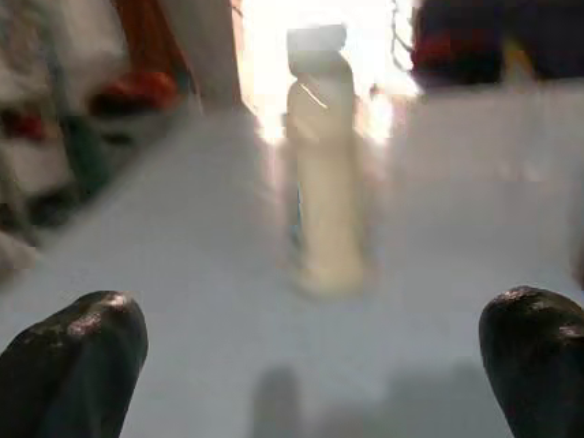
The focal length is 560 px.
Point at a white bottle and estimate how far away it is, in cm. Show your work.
Position in the image: (324, 169)
Opposite edges: (313, 29), (335, 294)
Apparent size = sqrt((335 - 313)^2 + (294 - 29)^2) = 266 px
Real size ≈ 13.4 cm
Depth = focal length * real size / apparent size = 560 * 13.4 / 266 = 28.2 cm
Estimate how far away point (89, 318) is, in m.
0.083
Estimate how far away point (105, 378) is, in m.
0.081
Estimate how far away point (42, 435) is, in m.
0.063
